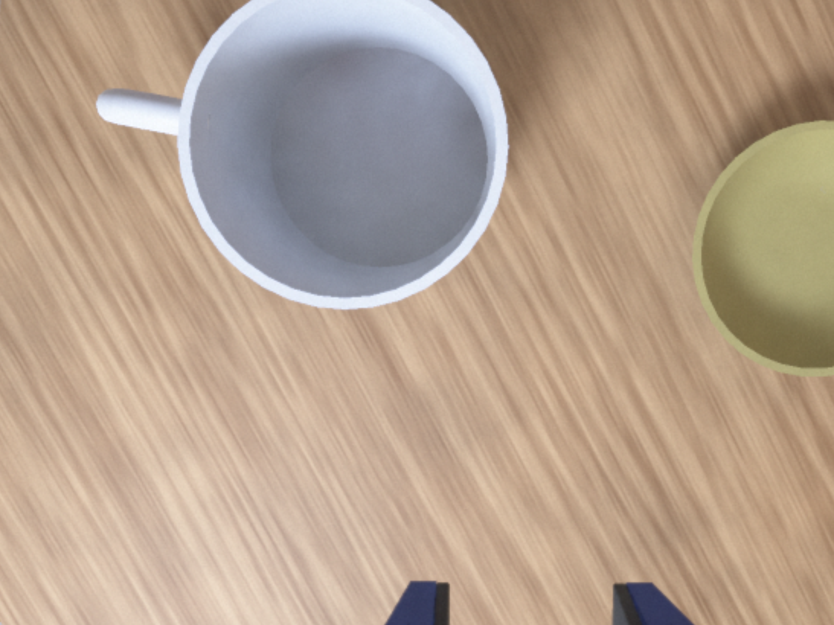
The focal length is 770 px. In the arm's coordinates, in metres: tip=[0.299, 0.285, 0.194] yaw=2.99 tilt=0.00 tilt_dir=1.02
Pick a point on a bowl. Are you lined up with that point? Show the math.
Bowl: pixel (821, 249)
Where the gripper would land: (492, 354)
Gap right in the picture ≈ 0.121 m
Gap up in the picture ≈ 0.041 m
Picture right, in the arm's axes = (cos(yaw), sin(yaw)) = (cos(2.99), sin(2.99)) = (-0.989, 0.151)
Picture up, in the arm's axes = (-sin(yaw), cos(yaw)) = (-0.151, -0.989)
Move = gap right × picture right + gap up × picture up = 0.121 × (-0.989, 0.151) + 0.041 × (-0.151, -0.989) = (-0.126, -0.022) m
New position = tip + move = (0.299, 0.285) + (-0.126, -0.022) = (0.173, 0.263) m
Length of the move = √((-0.126)² + (-0.022)²) = 0.128 m
Lined up (within 0.02 m)? 0.128 ≥ 0.02, so no
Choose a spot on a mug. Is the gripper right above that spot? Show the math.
Mug: pixel (336, 141)
Where the gripper would land: (492, 354)
Gap right in the picture ≈ -0.058 m
Gap up in the picture ≈ 0.081 m
Picture right, in the arm's axes = (cos(yaw), sin(yaw)) = (cos(2.99), sin(2.99)) = (-0.989, 0.151)
Picture up, in the arm's axes = (-sin(yaw), cos(yaw)) = (-0.151, -0.989)
Move = gap right × picture right + gap up × picture up = -0.058 × (-0.989, 0.151) + 0.081 × (-0.151, -0.989) = (0.045, -0.089) m
New position = tip + move = (0.299, 0.285) + (0.045, -0.089) = (0.344, 0.196) m
Length of the move = √(0.045² + (-0.089)²) = 0.100 m
Lined up (within 0.02 m)? 0.100 ≥ 0.02, so no
